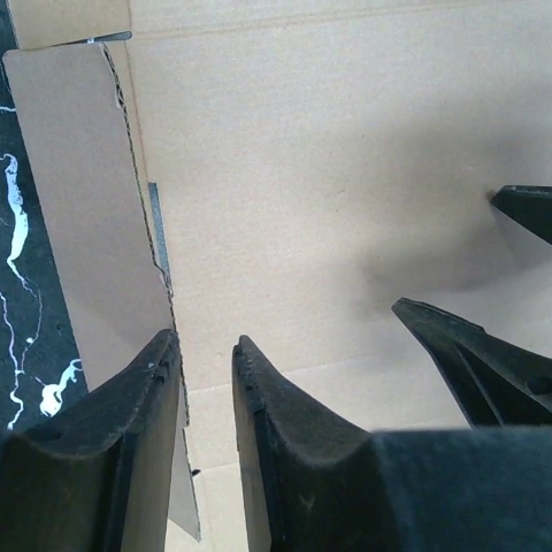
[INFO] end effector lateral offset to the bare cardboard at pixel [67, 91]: Left by 0.058m
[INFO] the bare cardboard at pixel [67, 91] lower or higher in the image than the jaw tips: Higher
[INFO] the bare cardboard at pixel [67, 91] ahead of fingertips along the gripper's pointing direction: 0.110m
